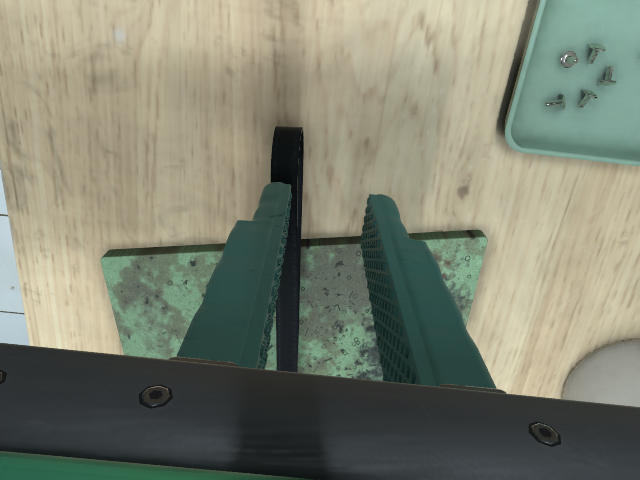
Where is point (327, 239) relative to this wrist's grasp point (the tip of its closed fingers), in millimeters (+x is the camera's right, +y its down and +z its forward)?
(2, 11, 79)

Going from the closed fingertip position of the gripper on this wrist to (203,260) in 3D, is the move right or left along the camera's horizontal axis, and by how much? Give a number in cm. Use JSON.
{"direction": "left", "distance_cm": 7.2}

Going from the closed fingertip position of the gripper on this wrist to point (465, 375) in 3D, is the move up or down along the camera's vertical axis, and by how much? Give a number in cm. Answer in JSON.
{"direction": "down", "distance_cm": 3.9}

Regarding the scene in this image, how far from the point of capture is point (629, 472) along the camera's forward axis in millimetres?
68

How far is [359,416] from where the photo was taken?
7.2 centimetres

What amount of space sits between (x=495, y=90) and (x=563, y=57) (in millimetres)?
35

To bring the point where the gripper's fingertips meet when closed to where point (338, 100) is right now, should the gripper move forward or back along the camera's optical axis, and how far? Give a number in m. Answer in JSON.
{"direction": "forward", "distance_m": 0.049}

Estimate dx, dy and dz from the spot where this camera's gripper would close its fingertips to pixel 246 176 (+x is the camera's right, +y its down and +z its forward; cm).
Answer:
(-4.5, -2.5, 6.7)

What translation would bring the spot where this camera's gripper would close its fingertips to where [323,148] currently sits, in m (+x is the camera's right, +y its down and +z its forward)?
(-0.001, -0.040, 0.060)

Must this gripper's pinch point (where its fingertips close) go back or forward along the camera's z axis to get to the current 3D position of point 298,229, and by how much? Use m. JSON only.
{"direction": "forward", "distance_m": 0.068}

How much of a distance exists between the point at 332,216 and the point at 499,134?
10.4cm

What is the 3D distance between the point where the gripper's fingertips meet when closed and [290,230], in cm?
5.5

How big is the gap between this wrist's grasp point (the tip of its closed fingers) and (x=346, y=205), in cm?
7.6

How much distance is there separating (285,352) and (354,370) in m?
0.048

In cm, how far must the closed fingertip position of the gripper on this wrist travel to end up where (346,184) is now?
7.3

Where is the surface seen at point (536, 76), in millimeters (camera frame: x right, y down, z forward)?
(112, -85, 249)

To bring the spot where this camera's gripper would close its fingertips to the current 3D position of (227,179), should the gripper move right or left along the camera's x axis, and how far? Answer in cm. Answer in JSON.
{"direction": "left", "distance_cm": 5.6}

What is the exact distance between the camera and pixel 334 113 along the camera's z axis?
10.24 inches

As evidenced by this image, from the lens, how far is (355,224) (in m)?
0.287

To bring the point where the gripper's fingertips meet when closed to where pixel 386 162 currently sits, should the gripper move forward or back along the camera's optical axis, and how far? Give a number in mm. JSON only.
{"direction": "forward", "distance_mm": 63}
